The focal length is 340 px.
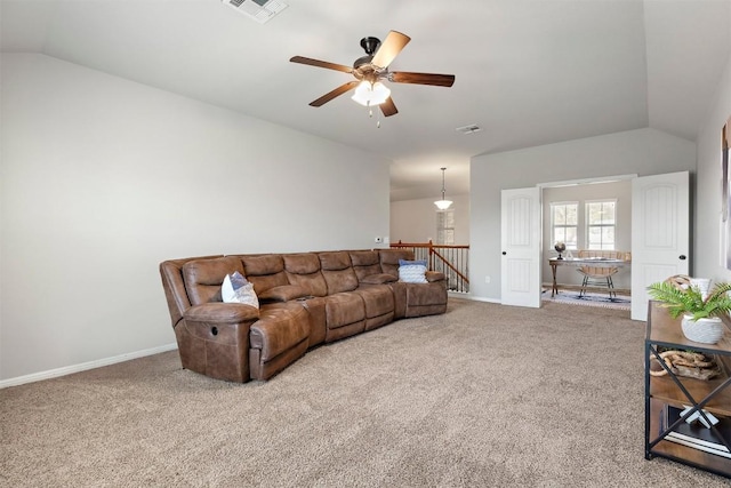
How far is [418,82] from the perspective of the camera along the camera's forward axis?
2580 mm

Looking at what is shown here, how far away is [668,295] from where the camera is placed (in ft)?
6.06

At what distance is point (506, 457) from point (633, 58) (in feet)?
10.6

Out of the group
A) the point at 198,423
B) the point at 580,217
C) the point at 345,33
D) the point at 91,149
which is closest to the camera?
the point at 198,423

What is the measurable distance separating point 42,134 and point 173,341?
86.1 inches

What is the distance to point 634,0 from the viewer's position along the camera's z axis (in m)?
2.16

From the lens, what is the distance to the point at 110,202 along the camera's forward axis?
10.5ft

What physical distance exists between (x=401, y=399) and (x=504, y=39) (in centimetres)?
278

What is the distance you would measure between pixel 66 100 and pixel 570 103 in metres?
4.98

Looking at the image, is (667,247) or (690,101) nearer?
(690,101)

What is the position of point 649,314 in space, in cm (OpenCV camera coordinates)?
(184, 46, 221)

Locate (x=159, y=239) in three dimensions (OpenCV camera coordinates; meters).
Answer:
(-2.12, -0.05, 3.52)

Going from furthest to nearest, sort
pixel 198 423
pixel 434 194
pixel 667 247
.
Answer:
pixel 434 194, pixel 667 247, pixel 198 423

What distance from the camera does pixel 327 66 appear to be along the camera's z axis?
2377 mm

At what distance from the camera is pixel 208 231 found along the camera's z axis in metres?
3.92

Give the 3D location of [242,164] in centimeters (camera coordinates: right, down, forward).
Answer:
(-152, -99, 423)

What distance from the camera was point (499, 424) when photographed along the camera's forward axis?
2047mm

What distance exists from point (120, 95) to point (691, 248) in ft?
22.2

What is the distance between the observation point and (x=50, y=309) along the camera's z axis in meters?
2.87

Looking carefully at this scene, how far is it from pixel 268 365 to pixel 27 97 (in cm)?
290

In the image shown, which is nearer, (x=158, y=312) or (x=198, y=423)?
(x=198, y=423)

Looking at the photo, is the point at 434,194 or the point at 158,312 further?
the point at 434,194

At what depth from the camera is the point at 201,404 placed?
2330mm
